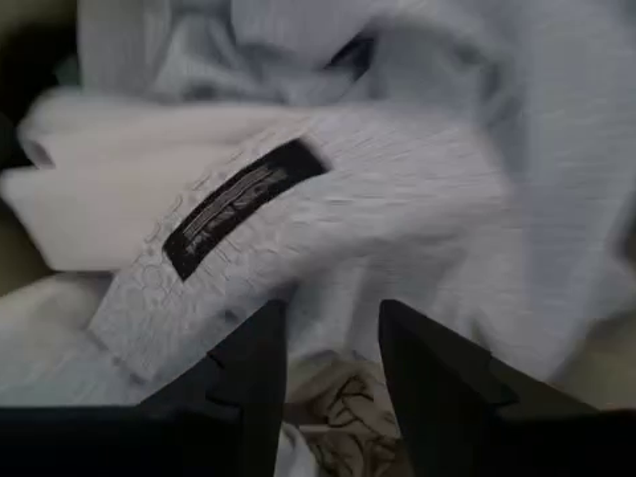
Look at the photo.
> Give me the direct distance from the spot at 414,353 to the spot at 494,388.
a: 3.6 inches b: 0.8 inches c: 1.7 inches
b: 0.8 inches
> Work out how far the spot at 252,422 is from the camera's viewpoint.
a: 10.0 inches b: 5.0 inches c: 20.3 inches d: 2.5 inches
d: 2.5 inches
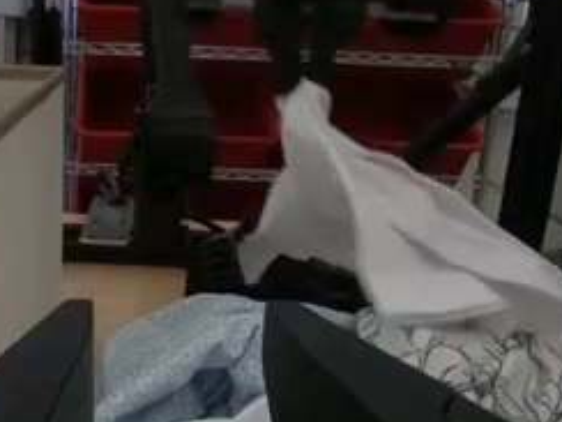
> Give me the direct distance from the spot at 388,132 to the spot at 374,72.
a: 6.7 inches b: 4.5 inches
a: 6.7 inches
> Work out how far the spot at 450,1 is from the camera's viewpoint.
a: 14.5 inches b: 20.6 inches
b: 20.6 inches
